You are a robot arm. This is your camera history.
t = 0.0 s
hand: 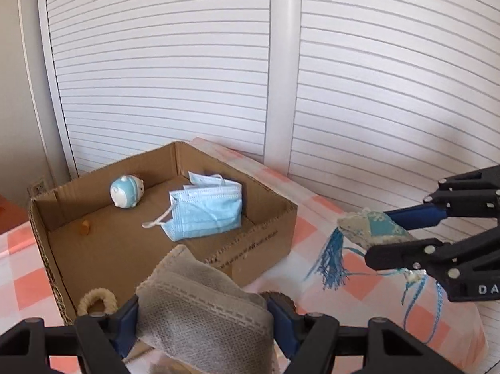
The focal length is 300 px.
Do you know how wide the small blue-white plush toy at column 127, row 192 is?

Edge to edge, the small blue-white plush toy at column 127, row 192 spans 4.9 centimeters.

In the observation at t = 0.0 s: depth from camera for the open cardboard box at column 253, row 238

In camera coordinates, the open cardboard box at column 253, row 238 has a depth of 27.8 centimeters.

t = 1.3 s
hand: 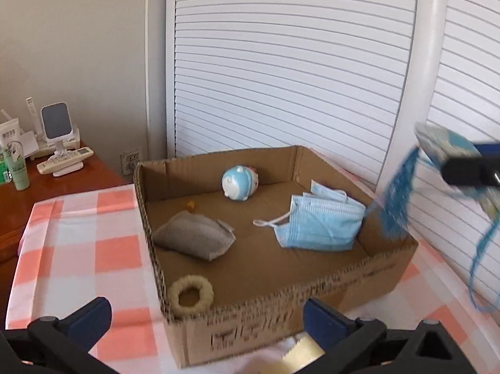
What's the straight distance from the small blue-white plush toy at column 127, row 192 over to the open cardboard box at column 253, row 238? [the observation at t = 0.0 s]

Going straight from the small blue-white plush toy at column 127, row 192 to the open cardboard box at column 253, row 238 covers 20.7 centimeters.

